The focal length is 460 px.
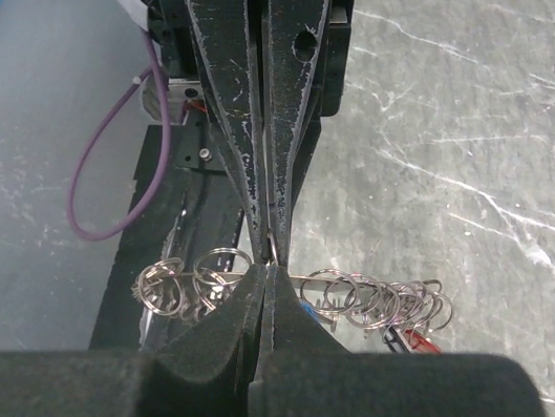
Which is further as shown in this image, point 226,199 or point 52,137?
point 52,137

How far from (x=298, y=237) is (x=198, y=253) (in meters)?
0.097

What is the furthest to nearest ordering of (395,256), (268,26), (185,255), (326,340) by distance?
1. (185,255)
2. (395,256)
3. (268,26)
4. (326,340)

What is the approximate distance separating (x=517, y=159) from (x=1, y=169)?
0.548 meters

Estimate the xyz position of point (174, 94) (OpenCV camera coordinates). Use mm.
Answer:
(-108, -121, 485)

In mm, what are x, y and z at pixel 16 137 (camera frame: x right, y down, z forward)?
(-307, -84, 539)

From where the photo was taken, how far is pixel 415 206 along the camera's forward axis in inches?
16.15

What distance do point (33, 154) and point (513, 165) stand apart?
0.506 metres

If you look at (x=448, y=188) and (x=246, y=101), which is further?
(x=448, y=188)

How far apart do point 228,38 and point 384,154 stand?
1.018 feet

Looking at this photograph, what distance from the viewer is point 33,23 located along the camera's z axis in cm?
60.2

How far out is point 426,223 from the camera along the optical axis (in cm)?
40.3

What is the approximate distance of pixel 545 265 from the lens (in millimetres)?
370

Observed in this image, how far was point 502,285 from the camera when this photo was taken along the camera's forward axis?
372mm

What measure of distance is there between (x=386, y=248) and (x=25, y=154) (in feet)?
1.367

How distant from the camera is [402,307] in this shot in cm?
37.9

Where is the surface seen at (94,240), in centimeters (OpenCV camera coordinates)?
(-18.5, 3.2, 46.3)

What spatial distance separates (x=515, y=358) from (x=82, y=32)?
23.38 inches

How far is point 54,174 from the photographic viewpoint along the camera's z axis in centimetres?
50.7

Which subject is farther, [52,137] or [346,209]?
[52,137]

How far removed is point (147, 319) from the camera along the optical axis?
0.423 meters

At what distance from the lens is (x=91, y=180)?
1.618 ft

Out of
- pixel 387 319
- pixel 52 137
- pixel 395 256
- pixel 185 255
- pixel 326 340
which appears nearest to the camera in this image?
pixel 326 340
